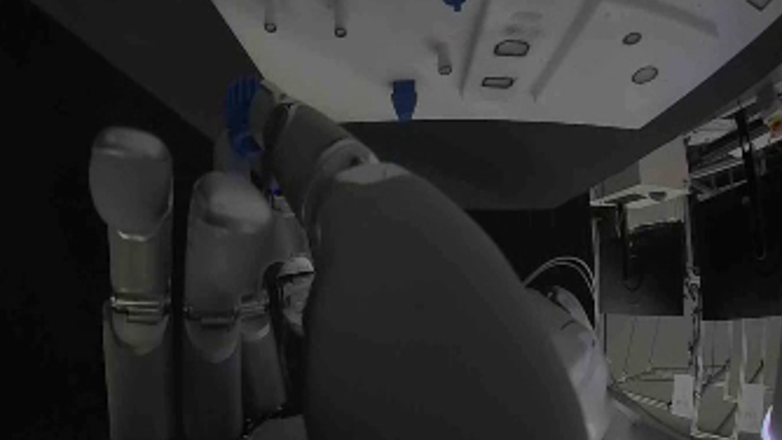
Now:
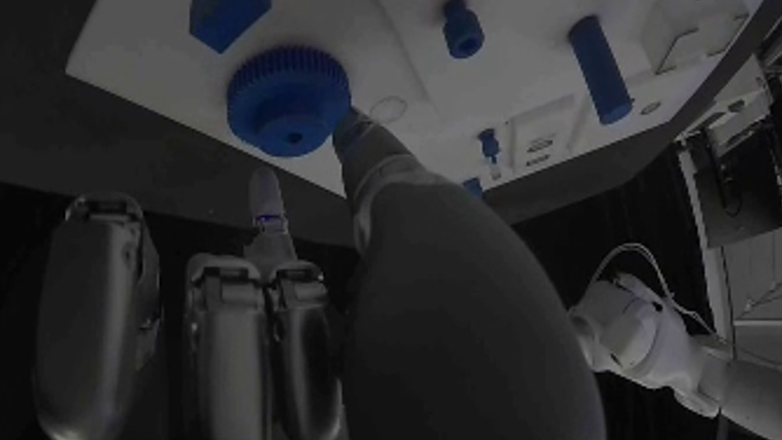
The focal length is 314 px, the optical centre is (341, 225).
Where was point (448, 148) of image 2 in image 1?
out of view
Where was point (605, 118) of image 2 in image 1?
out of view
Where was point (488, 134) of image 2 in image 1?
out of view
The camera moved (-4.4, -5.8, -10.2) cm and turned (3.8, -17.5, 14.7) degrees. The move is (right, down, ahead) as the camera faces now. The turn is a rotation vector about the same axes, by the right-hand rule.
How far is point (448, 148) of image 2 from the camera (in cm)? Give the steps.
Match in image 1: out of view, so can't triangulate
Estimated depth: about 24.4 cm
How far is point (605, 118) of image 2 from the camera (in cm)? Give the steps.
Match in image 1: out of view, so can't triangulate
Estimated depth: about 10.4 cm
